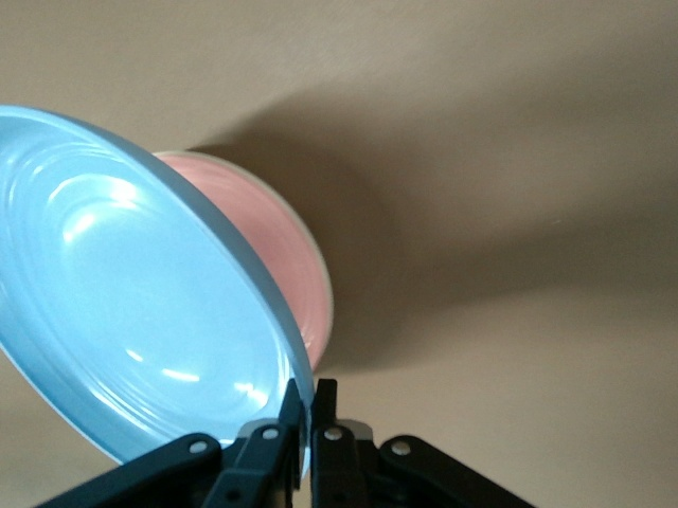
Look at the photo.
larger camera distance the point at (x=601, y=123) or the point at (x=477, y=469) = the point at (x=477, y=469)
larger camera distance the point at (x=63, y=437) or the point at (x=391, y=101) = the point at (x=63, y=437)
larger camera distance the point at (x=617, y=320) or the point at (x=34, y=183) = the point at (x=617, y=320)
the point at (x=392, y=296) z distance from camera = 28.9 cm
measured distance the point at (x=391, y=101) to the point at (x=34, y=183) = 18.3 cm
